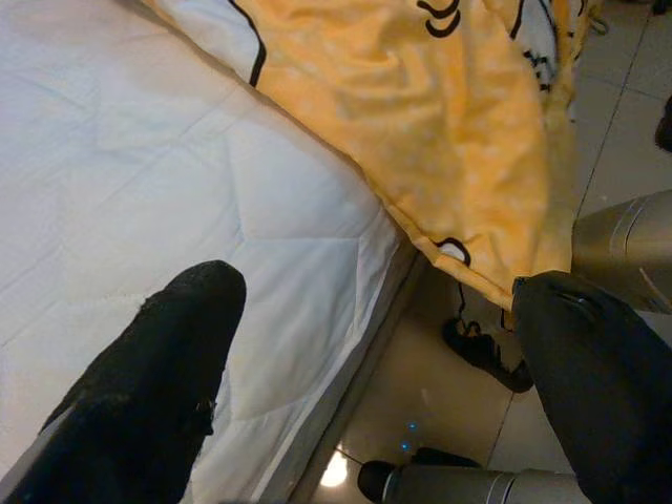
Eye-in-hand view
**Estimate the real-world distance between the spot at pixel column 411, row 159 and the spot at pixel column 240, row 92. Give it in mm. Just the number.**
139

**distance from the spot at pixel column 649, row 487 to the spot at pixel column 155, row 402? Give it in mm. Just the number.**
72

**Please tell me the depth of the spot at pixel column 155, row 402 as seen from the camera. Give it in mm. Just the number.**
63

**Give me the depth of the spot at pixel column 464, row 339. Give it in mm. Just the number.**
851

